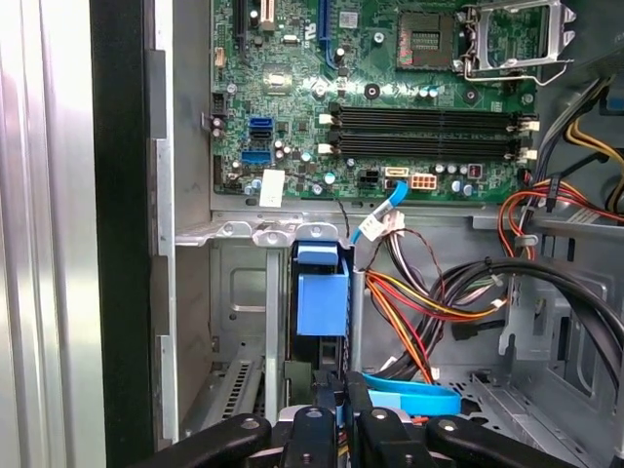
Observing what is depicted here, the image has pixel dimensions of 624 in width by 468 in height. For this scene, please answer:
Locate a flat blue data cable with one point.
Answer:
(409, 397)

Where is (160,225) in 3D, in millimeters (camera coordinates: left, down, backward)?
(59, -5, -149)

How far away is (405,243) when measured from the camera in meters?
0.315

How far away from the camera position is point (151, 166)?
0.144m

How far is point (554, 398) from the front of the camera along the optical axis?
0.267 m

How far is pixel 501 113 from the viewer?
0.290 m

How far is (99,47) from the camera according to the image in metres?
0.136

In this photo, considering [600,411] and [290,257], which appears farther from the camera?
[600,411]

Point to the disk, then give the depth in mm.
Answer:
(322, 302), 164 mm

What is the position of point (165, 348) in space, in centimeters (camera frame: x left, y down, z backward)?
(5.9, 4.4, -15.5)

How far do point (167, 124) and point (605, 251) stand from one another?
0.244 m

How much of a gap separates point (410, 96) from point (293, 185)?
4.43 inches

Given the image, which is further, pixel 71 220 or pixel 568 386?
pixel 71 220

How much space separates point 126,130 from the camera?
0.458ft

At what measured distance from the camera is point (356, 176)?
297mm

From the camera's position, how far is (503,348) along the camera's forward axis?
0.271 m

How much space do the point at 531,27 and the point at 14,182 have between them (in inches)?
16.86

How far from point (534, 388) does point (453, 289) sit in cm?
10.7

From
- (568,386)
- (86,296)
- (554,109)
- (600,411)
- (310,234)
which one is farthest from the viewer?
(86,296)
